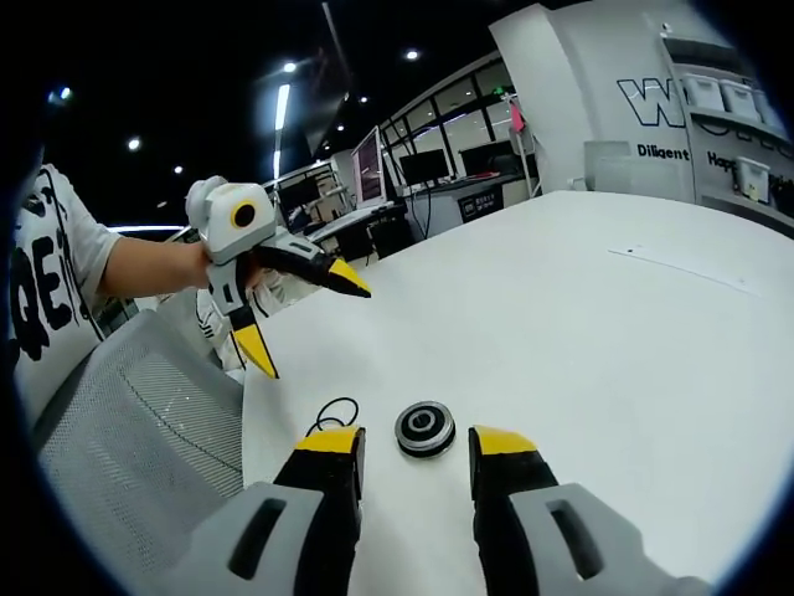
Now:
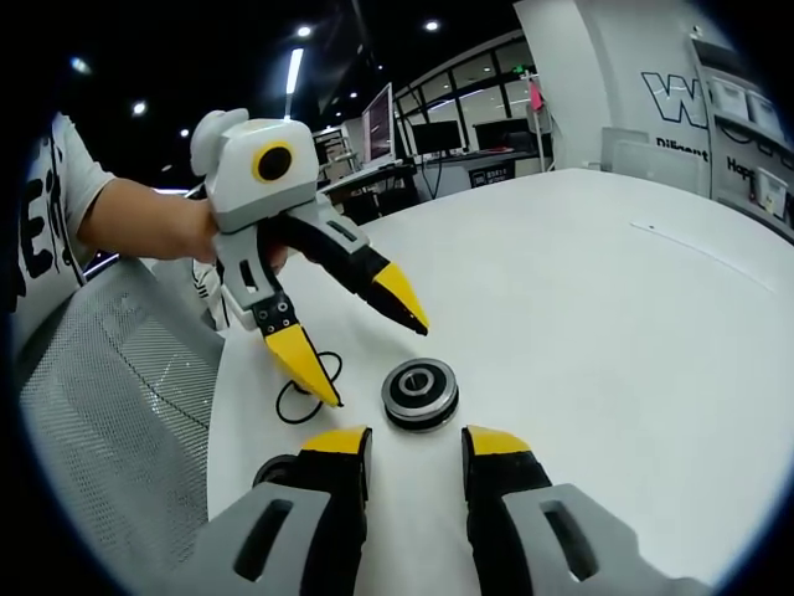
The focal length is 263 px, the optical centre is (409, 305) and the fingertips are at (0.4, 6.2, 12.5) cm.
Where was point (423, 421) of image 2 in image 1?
[428, 451]
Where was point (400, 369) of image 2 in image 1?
[408, 411]
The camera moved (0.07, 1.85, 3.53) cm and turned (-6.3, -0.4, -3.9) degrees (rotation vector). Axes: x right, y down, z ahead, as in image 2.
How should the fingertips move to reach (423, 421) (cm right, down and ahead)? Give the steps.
In image 1: (428, 451)
Lens distortion: too large to triangulate
Depth: about 12.6 cm
Right of the camera: about 0.7 cm
Down from the camera: about 6.0 cm
Offset = (right, down, depth) - fingertips = (0.7, 6.0, 12.6) - (0.4, 6.2, 12.5) = (0.3, -0.2, 0.1) cm
If I closed now, would that point be between the fingertips? yes
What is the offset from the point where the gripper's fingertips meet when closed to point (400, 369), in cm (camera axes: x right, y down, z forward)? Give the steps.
In image 1: (408, 411)
Lens distortion: small
With the camera's turn undone = (408, 411) rotated by (6.3, 0.4, 3.9) degrees = (404, 378)
Shift in y = 378 - 369 = 9 px, too small to triangulate
Depth: about 15.1 cm
Right of the camera: about -0.6 cm
Down from the camera: about 3.8 cm
Offset = (right, down, depth) - fingertips = (-0.6, 3.8, 15.1) - (0.4, 6.2, 12.5) = (-1.0, -2.4, 2.6) cm
If I closed now, would that point be between the fingertips? no
